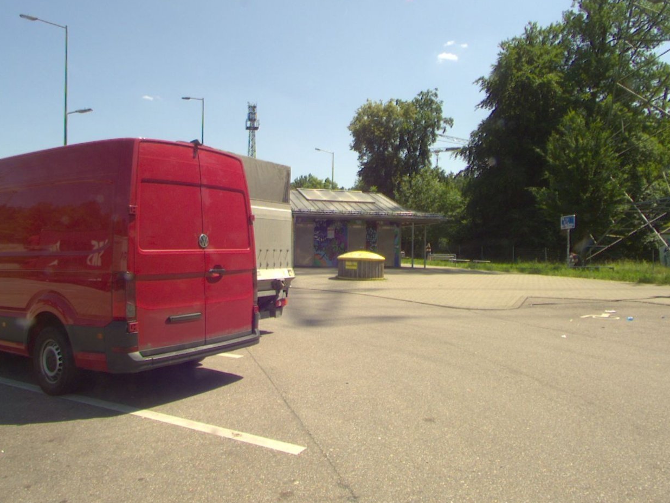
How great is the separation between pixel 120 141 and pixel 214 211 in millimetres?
1188

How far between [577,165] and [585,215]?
3.68 meters

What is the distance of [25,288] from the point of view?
5.47m

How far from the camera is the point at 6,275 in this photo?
5.71 meters

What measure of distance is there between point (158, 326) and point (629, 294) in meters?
16.1

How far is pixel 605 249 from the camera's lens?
164ft

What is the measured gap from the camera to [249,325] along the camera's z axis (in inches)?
239

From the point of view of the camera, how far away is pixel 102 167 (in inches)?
197

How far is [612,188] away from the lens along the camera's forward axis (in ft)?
109

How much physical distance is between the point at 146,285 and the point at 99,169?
1.21 metres

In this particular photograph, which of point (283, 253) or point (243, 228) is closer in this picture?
point (243, 228)

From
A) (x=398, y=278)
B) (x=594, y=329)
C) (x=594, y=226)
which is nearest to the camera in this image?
(x=594, y=329)

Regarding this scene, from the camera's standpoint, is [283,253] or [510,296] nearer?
[283,253]

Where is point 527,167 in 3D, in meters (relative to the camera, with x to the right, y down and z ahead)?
(18.04, -7.64, 51.93)

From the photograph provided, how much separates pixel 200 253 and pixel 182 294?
1.51 feet

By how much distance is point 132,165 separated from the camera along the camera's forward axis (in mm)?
4830

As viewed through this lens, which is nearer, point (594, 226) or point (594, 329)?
point (594, 329)

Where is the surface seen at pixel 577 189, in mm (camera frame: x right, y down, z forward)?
(14072, -3476, 32336)

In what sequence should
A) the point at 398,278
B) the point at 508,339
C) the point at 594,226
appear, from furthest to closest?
the point at 594,226, the point at 398,278, the point at 508,339

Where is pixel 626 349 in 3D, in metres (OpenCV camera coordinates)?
(4.24, 1.37, 8.20)

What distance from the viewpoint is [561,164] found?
34661mm

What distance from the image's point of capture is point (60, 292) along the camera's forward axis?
513 cm

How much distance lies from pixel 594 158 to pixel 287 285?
1149 inches
